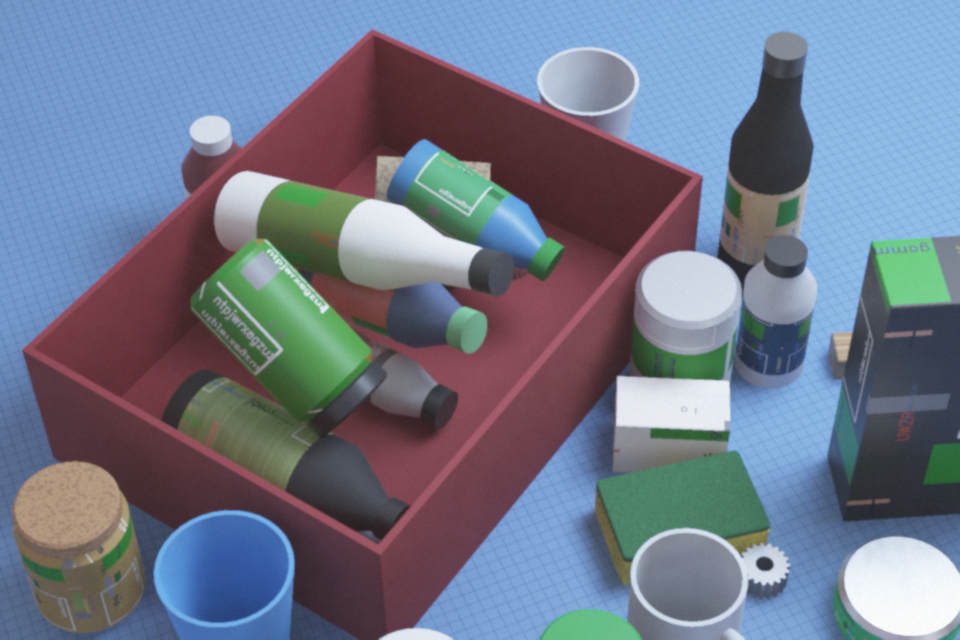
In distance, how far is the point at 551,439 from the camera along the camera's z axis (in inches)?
53.68

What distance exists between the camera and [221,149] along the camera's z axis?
1.434m

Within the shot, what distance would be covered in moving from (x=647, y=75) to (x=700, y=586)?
1.848ft

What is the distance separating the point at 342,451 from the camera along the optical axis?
1.290 meters

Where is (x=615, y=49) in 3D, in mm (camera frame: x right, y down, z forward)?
(118, -236, 1676)

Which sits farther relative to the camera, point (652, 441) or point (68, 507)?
point (652, 441)

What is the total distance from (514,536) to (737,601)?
21.7cm

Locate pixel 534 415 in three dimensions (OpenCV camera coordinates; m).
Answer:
(0.037, 0.065, 1.312)

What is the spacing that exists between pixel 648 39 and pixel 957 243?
1.766 ft

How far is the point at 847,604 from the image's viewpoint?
4.129ft

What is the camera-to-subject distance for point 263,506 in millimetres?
1235

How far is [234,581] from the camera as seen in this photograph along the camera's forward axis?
1.261 m

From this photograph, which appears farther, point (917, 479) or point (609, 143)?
point (609, 143)

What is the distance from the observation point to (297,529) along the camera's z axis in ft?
4.029

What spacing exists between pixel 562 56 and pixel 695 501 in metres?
0.407

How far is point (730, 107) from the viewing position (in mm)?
1625

